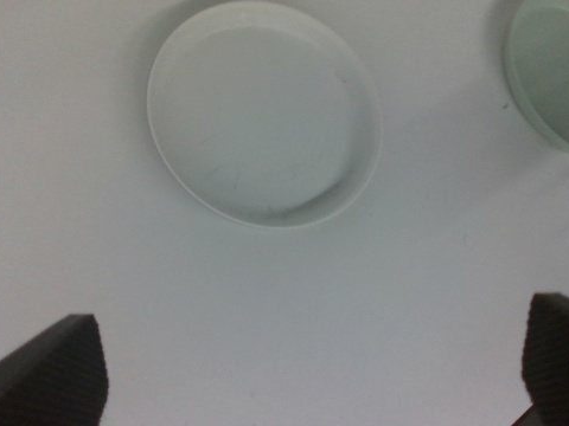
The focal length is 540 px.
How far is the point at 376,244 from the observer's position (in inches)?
17.38

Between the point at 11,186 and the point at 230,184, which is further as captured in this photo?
the point at 230,184

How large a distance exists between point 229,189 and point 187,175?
0.108 ft

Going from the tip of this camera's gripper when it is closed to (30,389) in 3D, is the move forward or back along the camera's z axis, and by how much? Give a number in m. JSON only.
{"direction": "back", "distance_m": 0.027}

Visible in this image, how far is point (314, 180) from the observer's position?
43.6 centimetres

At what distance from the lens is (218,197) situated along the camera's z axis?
40.9 cm

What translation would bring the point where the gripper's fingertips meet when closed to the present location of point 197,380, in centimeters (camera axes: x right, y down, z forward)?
(-6.7, 8.8, 25.7)

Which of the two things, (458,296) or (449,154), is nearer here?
(458,296)

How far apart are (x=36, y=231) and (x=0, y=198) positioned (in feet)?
0.10

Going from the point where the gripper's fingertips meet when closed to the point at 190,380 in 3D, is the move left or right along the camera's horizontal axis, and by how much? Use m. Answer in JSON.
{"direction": "left", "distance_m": 0.071}

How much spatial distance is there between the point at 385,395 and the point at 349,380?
0.108 feet

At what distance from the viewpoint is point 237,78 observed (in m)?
0.44

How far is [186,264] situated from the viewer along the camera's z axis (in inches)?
15.38

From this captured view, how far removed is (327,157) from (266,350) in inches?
6.42

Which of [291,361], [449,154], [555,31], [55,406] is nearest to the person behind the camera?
[55,406]

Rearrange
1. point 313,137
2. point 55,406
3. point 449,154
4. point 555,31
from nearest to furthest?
point 55,406
point 313,137
point 449,154
point 555,31

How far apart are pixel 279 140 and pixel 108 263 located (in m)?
0.16

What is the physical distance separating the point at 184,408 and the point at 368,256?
18.2cm

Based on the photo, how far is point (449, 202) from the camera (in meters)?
0.47

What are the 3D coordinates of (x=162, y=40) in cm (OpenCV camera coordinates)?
(-9.6, -13.6, 42.6)

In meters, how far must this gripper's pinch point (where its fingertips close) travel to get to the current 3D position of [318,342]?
0.30

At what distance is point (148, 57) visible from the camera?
1.377 feet

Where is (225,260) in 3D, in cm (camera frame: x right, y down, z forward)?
(-4.4, 3.6, 40.0)

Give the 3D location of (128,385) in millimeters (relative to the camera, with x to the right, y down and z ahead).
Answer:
(-104, 116, 362)

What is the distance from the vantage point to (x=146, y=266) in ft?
1.25

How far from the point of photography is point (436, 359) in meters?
0.43

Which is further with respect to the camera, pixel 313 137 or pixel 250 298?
pixel 313 137
